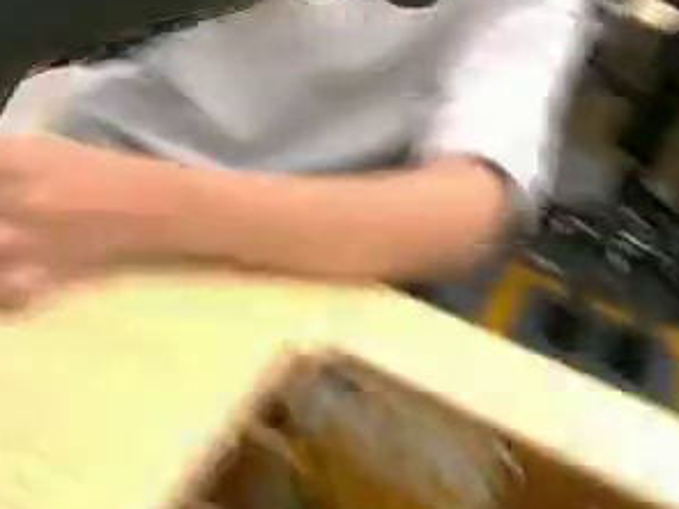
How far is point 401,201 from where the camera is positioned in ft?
1.997

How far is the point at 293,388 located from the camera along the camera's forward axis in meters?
0.273

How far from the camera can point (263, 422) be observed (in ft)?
0.904

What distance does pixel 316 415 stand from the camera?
264 mm

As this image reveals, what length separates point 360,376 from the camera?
0.842 feet

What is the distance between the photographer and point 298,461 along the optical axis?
0.269 metres
